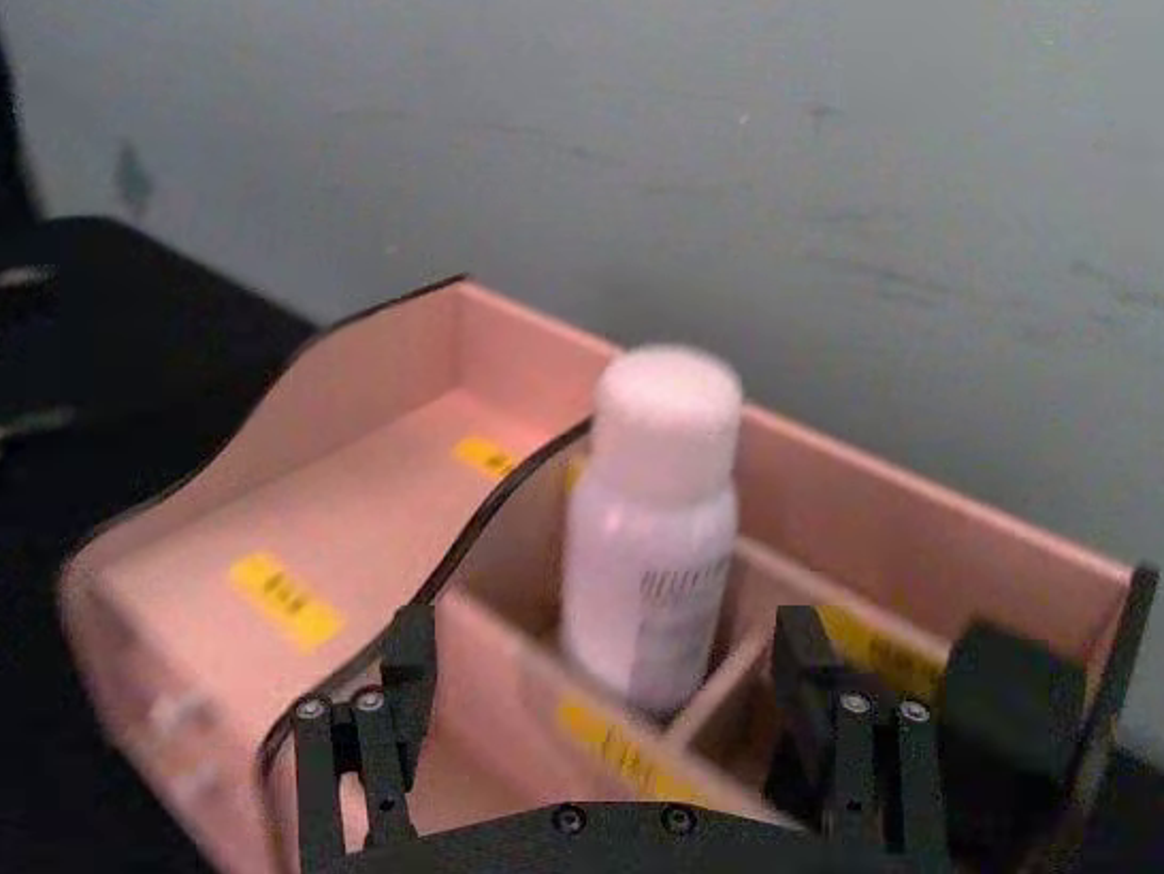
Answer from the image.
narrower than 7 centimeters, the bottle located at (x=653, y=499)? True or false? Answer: true
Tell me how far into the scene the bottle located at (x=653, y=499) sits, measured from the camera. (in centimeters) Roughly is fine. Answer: 20
